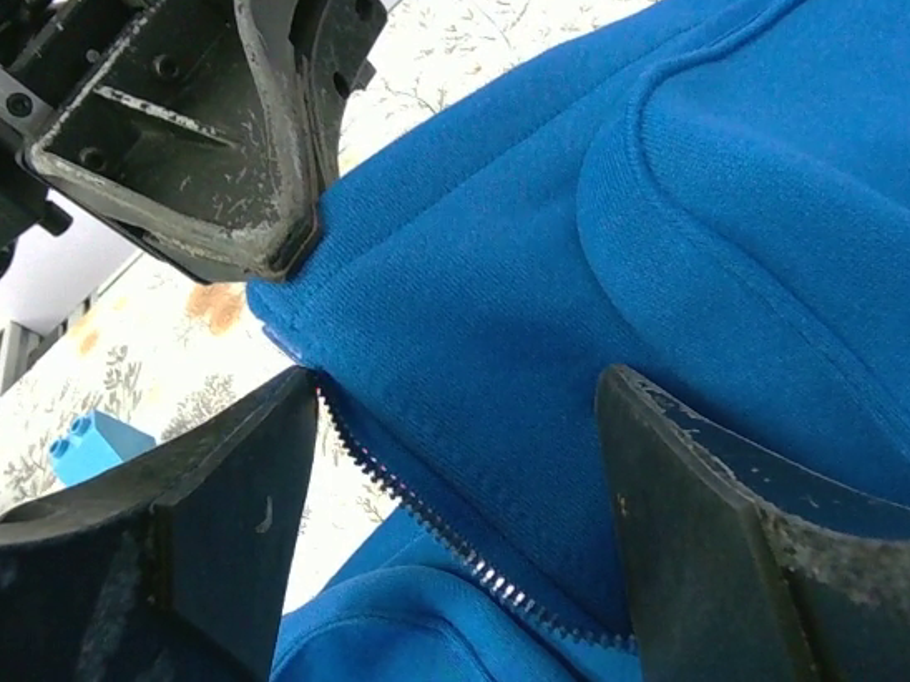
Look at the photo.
> Are my fingertips within 60 cm of the blue block?
yes
